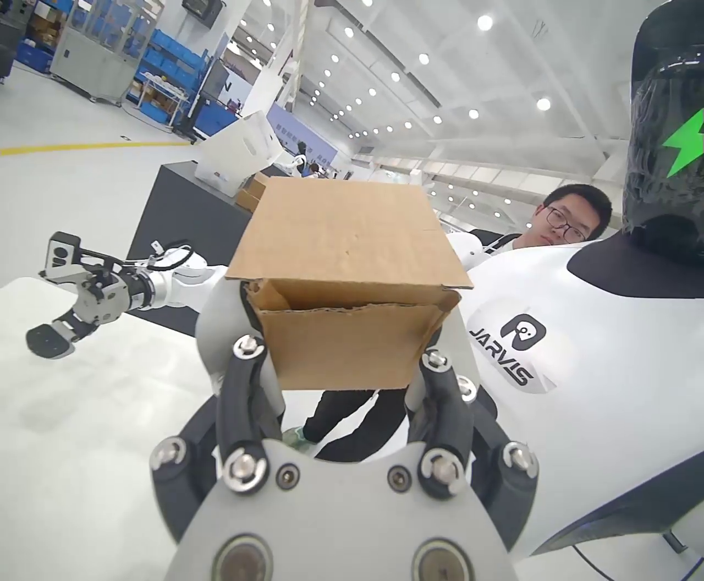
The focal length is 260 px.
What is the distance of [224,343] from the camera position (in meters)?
0.09

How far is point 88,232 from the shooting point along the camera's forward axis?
67.40 inches

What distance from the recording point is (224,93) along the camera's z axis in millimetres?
6141

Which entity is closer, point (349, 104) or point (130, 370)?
point (130, 370)

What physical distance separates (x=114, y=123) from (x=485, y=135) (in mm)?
7060

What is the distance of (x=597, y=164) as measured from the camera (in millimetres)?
4127

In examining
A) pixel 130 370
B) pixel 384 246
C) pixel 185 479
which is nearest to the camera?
pixel 185 479

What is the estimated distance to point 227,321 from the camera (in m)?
0.09

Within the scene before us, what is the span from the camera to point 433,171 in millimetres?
6844

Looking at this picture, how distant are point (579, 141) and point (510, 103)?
1.39 meters

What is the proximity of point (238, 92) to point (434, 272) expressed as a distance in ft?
27.55

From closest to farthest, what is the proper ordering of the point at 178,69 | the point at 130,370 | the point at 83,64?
the point at 130,370 < the point at 83,64 < the point at 178,69

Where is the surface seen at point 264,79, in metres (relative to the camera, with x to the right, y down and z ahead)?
(-1.854, -5.011, 5.900)

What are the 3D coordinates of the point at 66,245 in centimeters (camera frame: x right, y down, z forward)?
(-39.0, -6.9, 34.5)

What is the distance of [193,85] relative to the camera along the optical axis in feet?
17.89

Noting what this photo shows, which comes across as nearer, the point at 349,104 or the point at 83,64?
the point at 83,64

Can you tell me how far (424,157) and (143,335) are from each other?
8.16m

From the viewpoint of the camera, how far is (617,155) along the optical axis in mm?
3633

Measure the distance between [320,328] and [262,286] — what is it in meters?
0.03

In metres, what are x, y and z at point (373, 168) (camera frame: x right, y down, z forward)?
(0.854, -3.562, 7.371)

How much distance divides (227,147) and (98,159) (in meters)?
2.68

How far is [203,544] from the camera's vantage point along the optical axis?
0.159 ft

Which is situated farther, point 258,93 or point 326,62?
point 326,62
